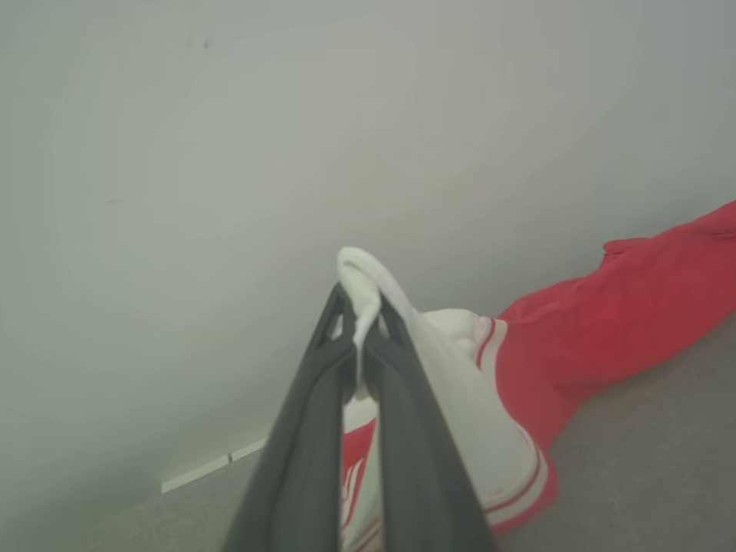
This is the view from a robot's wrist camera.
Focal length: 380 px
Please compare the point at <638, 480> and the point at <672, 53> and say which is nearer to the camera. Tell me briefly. It's the point at <638, 480>.
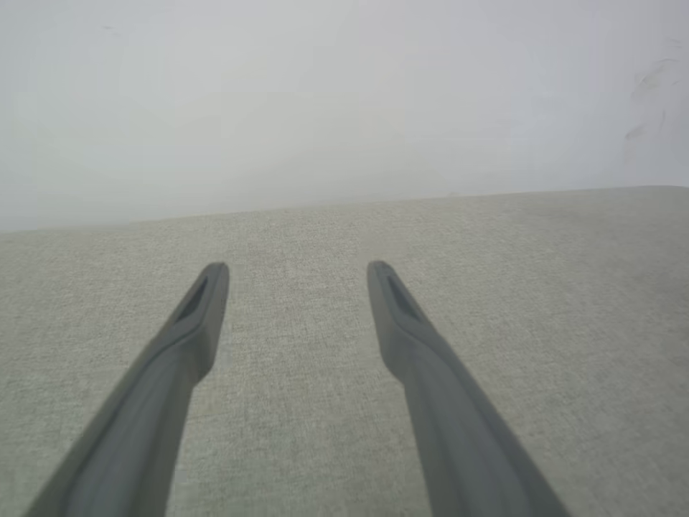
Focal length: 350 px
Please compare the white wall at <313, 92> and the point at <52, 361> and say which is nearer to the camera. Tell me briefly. It's the point at <52, 361>.
